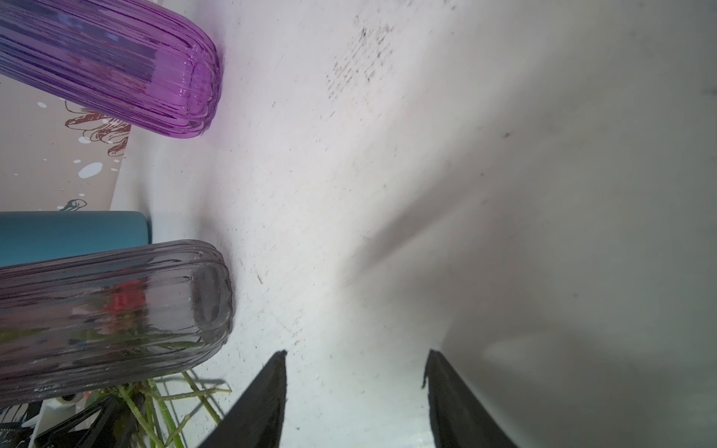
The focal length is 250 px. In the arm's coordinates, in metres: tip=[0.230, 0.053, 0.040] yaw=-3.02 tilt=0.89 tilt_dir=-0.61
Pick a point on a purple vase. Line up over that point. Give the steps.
Purple vase: pixel (120, 56)
Going straight down, the gripper lands at: (395, 341)
Gap right in the picture ≈ -0.205 m
Gap up in the picture ≈ 0.183 m
Picture right, in the arm's axes = (cos(yaw), sin(yaw)) = (cos(-3.02), sin(-3.02)) = (-0.993, -0.121)
Picture up, in the arm's axes = (-sin(yaw), cos(yaw)) = (0.121, -0.993)
Move = gap right × picture right + gap up × picture up = -0.205 × (-0.993, -0.121) + 0.183 × (0.121, -0.993) = (0.226, -0.157) m
New position = tip + move = (0.230, 0.053) + (0.226, -0.157) = (0.456, -0.104) m
Distance to move = √(0.226² + (-0.157)²) = 0.275 m
Already lined up (within 0.02 m)? 0.275 ≥ 0.02, so no
